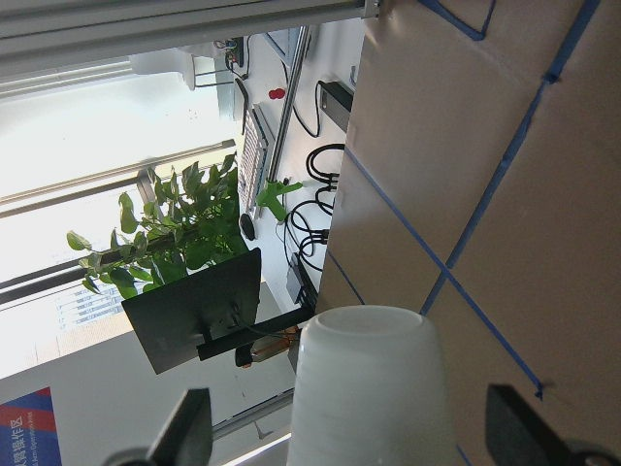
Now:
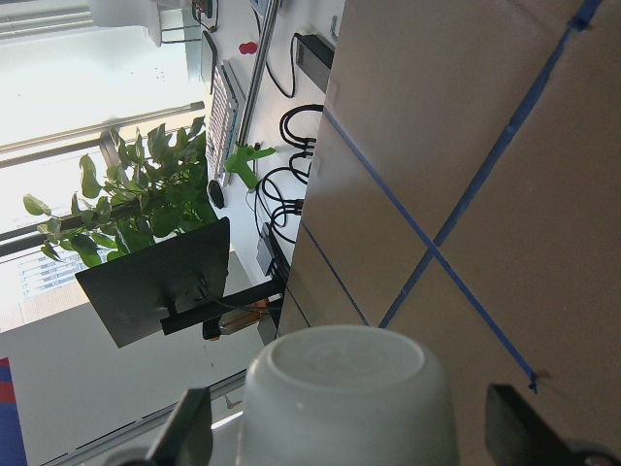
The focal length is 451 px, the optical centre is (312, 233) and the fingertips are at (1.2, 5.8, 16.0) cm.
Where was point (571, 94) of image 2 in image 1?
[549, 135]
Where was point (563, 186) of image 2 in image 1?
[550, 212]
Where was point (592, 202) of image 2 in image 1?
[575, 225]
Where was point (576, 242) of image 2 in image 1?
[566, 260]
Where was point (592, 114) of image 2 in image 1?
[568, 151]
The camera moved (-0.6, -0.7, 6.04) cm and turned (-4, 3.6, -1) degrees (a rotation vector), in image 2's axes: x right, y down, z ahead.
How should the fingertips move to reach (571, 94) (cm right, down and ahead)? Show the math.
In image 1: (549, 135)
Lens distortion: small
Without the rotation = (549, 135) rotated by (4, -3.6, 1) degrees = (520, 109)
Shift in x = 520 - 571 = -51 px
Pixels from centre = 520 - 312 = 208 px
Depth = (focal length * move right - pixels from centre * move ahead) / shift = (451 * (-0.6) - 208 * 6.04) / (-51) = (-270.6 - 1256.32) / (-51) = -1526.92 / (-51) = 29.9 cm
Right of the camera = (x - centre x) * depth / focal length = (571 - 312) * 29.9 / 451 = 17.2 cm
Down from the camera = (y - centre y) * depth / focal length = (94 - 233) * 29.9 / 451 = -9.2 cm
From the fingertips = (right, down, depth) - fingertips = (17.2, -9.2, 29.9) - (1.2, 5.8, 16.0) = (16.0, -15.0, 13.9) cm
Is that point where the fingertips would close? no
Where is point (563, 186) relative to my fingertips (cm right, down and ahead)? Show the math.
In image 1: (550, 212)
Lens distortion: small
Without the rotation = (550, 212) rotated by (4, -3.6, 1) degrees = (517, 185)
Shift in x = 517 - 563 = -46 px
Pixels from centre = 517 - 312 = 205 px
Depth = (focal length * move right - pixels from centre * move ahead) / shift = (451 * (-0.6) - 205 * 6.04) / (-46) = (-270.6 - 1238.2) / (-46) = -1508.8 / (-46) = 32.8 cm
Right of the camera = (x - centre x) * depth / focal length = (563 - 312) * 32.8 / 451 = 18.3 cm
Down from the camera = (y - centre y) * depth / focal length = (186 - 233) * 32.8 / 451 = -3.4 cm
From the fingertips = (right, down, depth) - fingertips = (18.3, -3.4, 32.8) - (1.2, 5.8, 16.0) = (17.1, -9.2, 16.8) cm
Is that point where the fingertips would close? no
